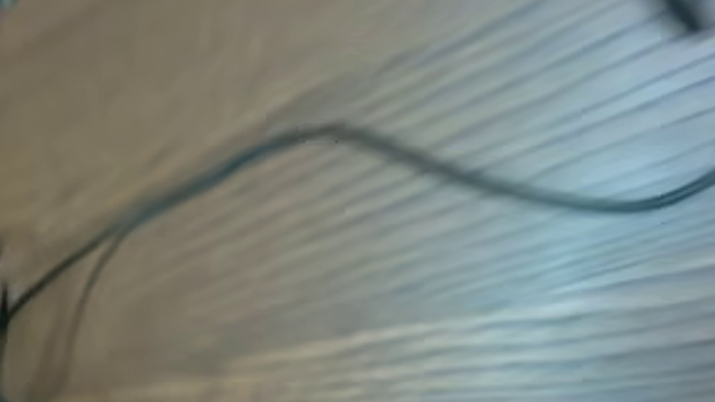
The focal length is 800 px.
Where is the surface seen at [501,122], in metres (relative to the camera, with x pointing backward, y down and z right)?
(-0.357, -0.033, 0.060)

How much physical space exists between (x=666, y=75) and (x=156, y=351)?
27.9 centimetres

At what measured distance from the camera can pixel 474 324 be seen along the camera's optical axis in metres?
0.358

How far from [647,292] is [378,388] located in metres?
0.124

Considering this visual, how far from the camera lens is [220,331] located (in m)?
0.409

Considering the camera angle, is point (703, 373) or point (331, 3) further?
point (331, 3)

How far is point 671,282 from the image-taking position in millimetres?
329

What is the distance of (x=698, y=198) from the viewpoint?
1.072 ft

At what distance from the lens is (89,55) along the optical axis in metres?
0.448

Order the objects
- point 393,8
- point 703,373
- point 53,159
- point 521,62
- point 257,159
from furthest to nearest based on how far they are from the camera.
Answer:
point 53,159 > point 257,159 > point 393,8 > point 521,62 > point 703,373

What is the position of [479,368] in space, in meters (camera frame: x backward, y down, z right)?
(-0.356, 0.074, 0.053)

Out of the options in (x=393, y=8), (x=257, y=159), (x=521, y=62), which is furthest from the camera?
(x=257, y=159)

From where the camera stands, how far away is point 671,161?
331 mm

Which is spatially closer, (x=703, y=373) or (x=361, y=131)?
(x=703, y=373)

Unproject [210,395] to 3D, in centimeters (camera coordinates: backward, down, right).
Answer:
(-41.0, 10.3, -7.8)

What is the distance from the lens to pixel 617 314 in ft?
1.103

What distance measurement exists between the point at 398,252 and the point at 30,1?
0.272m

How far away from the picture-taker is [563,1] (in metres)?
0.350

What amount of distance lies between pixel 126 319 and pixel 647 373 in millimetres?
265

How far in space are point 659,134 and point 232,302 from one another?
0.211 metres

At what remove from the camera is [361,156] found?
1.253 feet

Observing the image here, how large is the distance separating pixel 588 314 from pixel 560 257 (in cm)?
2.6
